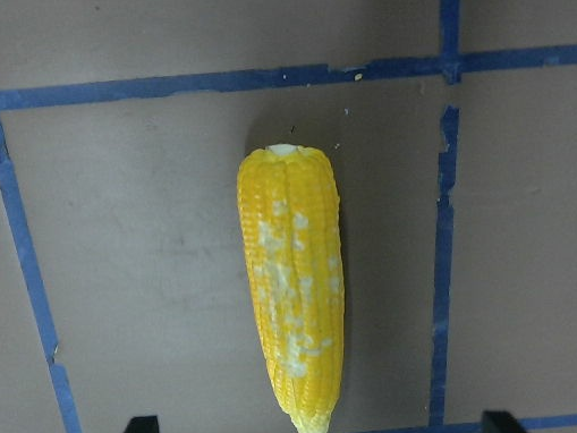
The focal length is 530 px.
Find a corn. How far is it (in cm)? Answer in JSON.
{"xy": [288, 201], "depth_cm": 26.6}
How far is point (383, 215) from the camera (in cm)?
32.7
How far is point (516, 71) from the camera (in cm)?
29.7
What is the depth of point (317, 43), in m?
0.289
